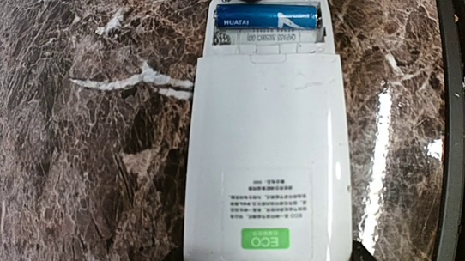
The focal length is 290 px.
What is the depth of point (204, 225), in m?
0.087
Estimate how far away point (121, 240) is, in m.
0.104
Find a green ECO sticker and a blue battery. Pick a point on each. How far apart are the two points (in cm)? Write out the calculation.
Green ECO sticker: pixel (256, 239), depth ≈ 8.4 cm
Blue battery: pixel (237, 15), depth ≈ 11.8 cm
Difference across the image ≈ 7.8 cm
Depth difference = 11.8 - 8.4 = 3.4 cm
Straight-line distance = √(difference across the image² + depth difference²) = √(7.8² + 3.4²) = 8.5 cm
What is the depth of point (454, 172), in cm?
10.1
